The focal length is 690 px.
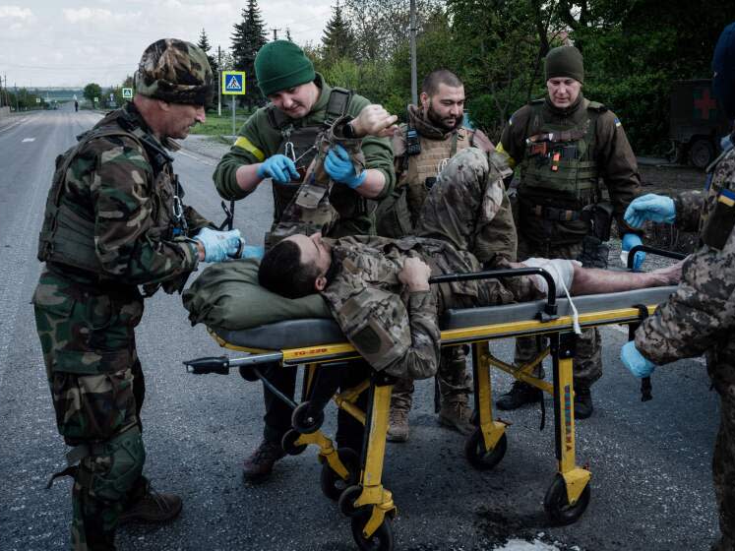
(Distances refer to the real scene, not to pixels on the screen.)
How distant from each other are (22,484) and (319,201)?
2.00 m

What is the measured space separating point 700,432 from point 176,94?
327 centimetres

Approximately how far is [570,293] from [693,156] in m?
16.5

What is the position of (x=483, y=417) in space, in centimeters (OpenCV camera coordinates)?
(59, 72, 351)

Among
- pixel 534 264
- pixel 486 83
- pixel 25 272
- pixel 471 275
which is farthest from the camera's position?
pixel 486 83

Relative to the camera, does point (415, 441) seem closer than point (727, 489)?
No

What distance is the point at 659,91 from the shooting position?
20.9 m

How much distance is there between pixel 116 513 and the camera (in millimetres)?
2656

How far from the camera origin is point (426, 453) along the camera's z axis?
3.75m

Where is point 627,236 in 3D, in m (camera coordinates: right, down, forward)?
(1.51, -0.23, 4.02)

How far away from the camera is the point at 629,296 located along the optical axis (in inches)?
121

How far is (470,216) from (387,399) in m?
1.07

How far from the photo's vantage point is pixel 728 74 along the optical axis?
2.20 metres

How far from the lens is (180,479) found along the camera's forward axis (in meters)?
3.43

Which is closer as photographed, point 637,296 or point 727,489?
point 727,489

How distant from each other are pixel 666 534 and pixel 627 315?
3.10ft

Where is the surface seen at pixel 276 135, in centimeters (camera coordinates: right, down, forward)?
(-47, -73, 360)

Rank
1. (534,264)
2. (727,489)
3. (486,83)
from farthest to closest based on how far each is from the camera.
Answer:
(486,83), (534,264), (727,489)

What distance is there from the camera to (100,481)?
8.48ft

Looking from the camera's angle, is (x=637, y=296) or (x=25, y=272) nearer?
(x=637, y=296)

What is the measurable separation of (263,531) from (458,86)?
255cm

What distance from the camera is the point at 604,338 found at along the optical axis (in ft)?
17.8

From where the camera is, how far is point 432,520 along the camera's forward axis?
3106 mm
